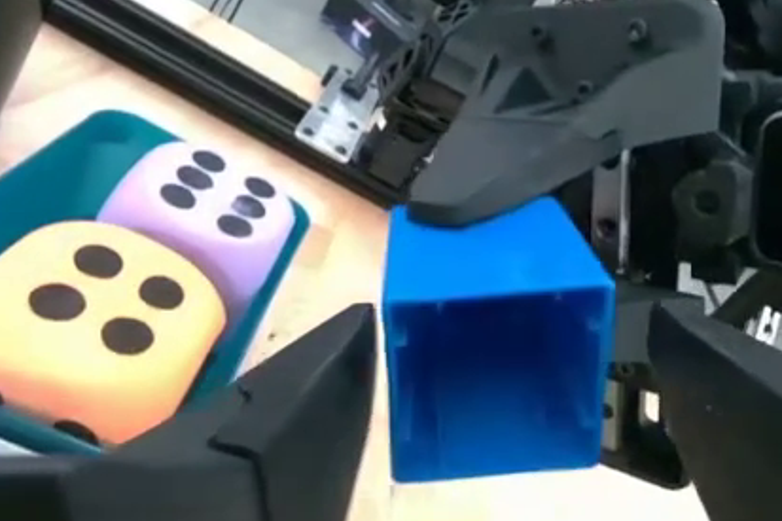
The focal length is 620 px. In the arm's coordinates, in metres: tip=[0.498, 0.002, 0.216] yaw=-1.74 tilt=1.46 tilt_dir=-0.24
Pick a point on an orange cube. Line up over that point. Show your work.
Orange cube: pixel (72, 338)
Spot straight below the gripper: (510, 322)
Offset right in the image ≈ -0.085 m
Offset up in the image ≈ 0.073 m (measured parallel to the ground, though from here the point appears below the landing spot)
Image right, in the arm's axes = (cos(yaw), sin(yaw)) = (cos(-1.74), sin(-1.74)) = (-0.168, -0.986)
Image up, in the arm's axes = (-sin(yaw), cos(yaw)) = (0.986, -0.168)
Move = offset right × image right + offset up × image up = -0.085 × (-0.168, -0.986) + 0.073 × (0.986, -0.168) = (0.086, 0.072) m
New position = tip + move = (0.498, 0.002) + (0.086, 0.072) = (0.584, 0.074) m
Distance to move = √(0.086² + 0.072²) = 0.112 m
Lined up before the move (within 0.02 m)? 0.112 ≥ 0.02, so no
